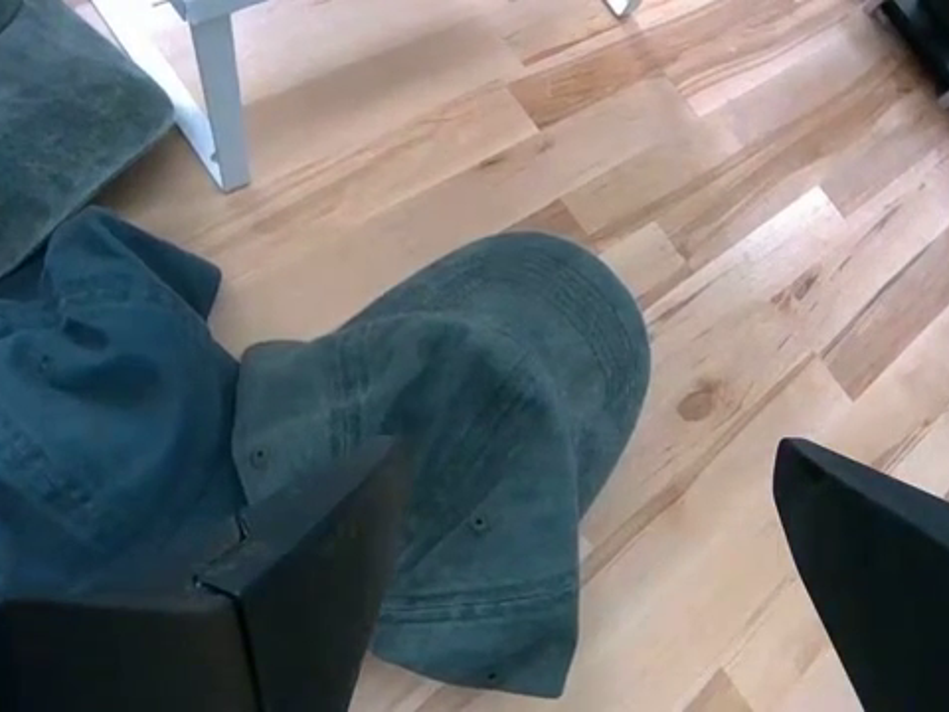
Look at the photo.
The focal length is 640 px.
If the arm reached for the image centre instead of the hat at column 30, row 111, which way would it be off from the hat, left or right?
right
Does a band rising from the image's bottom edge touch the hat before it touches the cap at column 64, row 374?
no
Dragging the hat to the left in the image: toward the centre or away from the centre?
away from the centre
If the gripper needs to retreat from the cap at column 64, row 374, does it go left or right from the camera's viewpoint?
right
